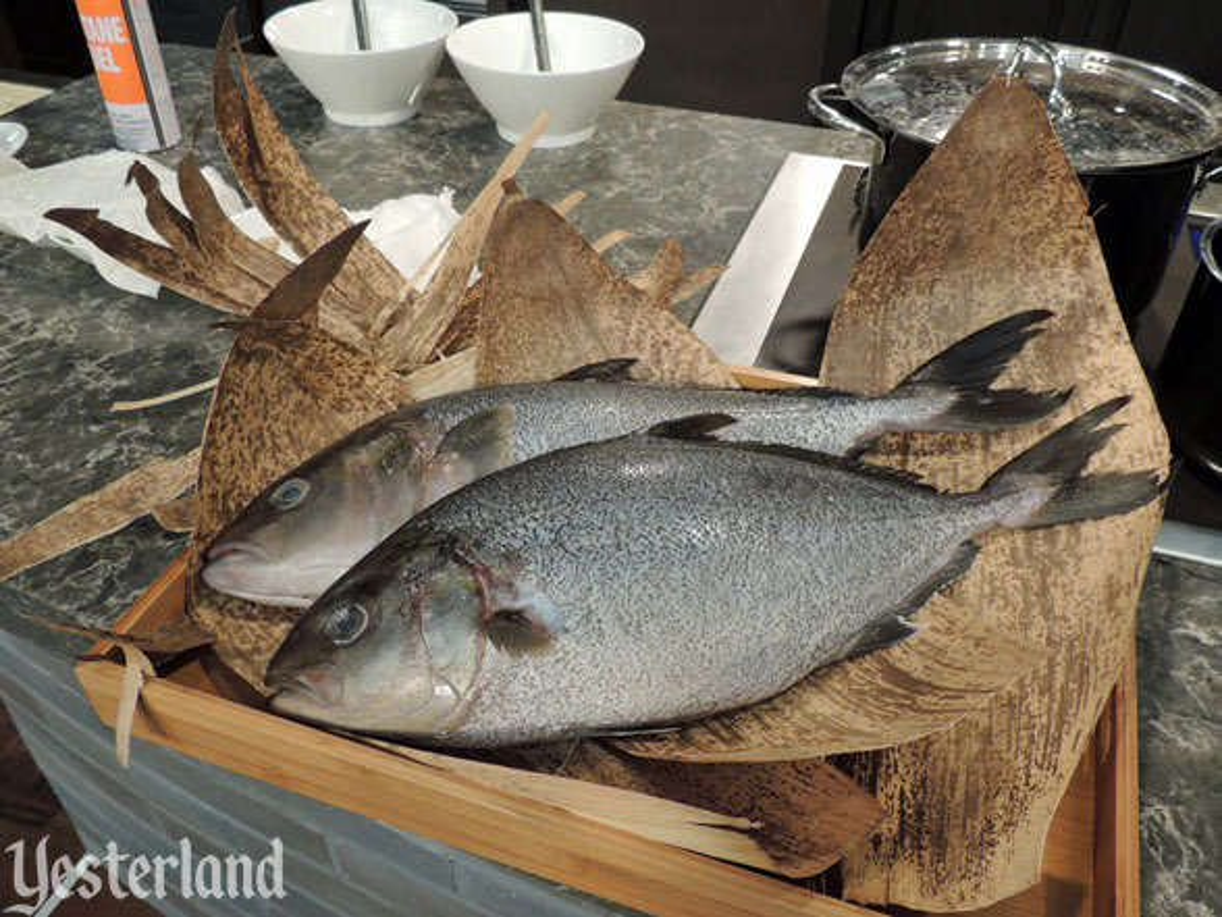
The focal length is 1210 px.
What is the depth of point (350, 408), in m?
0.552
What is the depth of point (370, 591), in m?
0.426
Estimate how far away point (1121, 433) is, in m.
0.531
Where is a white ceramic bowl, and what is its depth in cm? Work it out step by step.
Location: (553, 90)
Edge pixels: (458, 69), (630, 71)
Span in the image = √((630 - 458)² + (71 - 69)²) = 172 px
Physical span ≈ 14.9 cm
Depth = focal length · physical span / span in the image = 1210 · 14.9 / 172 = 104.8 cm
